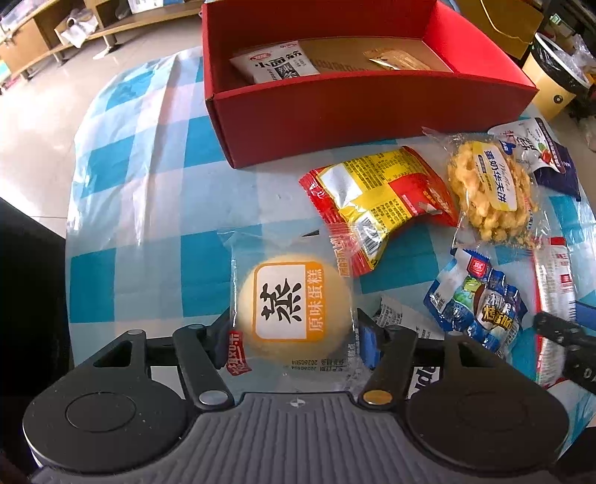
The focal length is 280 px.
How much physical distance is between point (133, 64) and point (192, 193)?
2.817 ft

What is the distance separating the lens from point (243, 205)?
0.586 ft

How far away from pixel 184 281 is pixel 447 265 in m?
0.165

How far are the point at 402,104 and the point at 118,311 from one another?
0.780 ft

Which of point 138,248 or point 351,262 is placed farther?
point 138,248

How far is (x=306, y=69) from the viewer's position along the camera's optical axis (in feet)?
0.625

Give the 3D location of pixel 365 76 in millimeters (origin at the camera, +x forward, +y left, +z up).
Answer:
(133, -39, 99)

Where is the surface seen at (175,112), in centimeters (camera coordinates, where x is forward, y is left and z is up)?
(20.8, 10.9, 12.3)

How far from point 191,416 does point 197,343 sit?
3.6 cm

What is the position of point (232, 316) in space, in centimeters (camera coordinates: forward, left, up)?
(12.9, 3.2, -3.1)

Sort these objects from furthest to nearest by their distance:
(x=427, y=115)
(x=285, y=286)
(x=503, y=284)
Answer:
1. (x=427, y=115)
2. (x=503, y=284)
3. (x=285, y=286)

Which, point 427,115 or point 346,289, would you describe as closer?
point 346,289

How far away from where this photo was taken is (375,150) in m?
0.193

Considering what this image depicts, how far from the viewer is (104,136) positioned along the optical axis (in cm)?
20.5

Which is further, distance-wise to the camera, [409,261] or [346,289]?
[409,261]

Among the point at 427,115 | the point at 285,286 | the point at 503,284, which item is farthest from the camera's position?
the point at 427,115

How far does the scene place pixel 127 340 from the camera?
7.9 cm

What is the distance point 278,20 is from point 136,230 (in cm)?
24.8

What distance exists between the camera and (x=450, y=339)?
0.085m

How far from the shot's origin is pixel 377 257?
153 mm

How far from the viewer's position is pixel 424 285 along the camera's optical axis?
0.534 feet

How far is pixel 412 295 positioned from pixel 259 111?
0.465ft

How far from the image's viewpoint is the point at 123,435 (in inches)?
1.58
